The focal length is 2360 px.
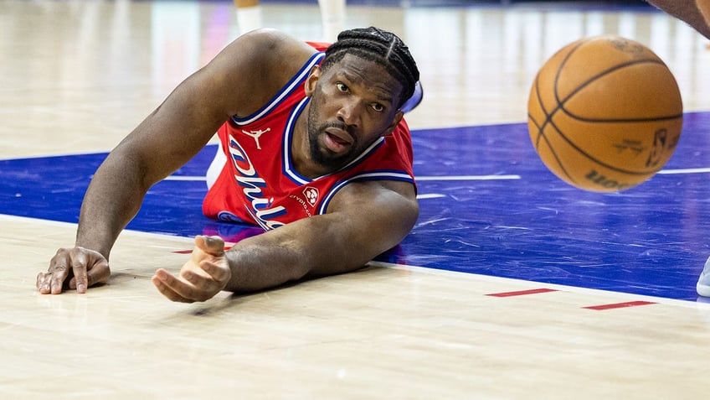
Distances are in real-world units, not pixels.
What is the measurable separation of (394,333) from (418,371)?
0.70 meters

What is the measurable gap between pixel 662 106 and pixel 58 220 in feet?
10.5

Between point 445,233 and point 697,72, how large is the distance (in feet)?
45.6

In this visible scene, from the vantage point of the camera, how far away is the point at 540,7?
1857 inches

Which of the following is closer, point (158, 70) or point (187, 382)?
point (187, 382)

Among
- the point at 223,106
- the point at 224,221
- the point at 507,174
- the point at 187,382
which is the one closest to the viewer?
the point at 187,382

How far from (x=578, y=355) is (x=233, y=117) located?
2.92 m

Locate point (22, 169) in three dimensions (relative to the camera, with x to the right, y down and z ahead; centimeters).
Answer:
(-164, -15, 1163)

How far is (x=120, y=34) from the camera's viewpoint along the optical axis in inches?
1211

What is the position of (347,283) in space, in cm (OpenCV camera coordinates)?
(-3, 27, 750)

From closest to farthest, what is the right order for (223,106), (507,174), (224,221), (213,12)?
(223,106) < (224,221) < (507,174) < (213,12)

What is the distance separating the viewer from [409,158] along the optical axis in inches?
357

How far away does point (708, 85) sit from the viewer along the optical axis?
67.4 feet

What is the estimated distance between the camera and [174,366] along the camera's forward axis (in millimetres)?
5536

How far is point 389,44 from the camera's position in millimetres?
7942

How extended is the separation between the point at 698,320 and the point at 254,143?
2.47m

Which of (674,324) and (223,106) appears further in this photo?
(223,106)

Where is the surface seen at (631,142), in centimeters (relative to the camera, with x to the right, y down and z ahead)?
(81, -17, 690)

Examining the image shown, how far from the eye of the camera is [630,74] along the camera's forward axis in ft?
22.8

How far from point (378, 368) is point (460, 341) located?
1.82 ft

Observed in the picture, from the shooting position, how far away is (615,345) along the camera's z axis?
19.7 feet

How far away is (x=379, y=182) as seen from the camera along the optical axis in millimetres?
8298

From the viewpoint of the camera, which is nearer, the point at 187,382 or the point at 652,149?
the point at 187,382
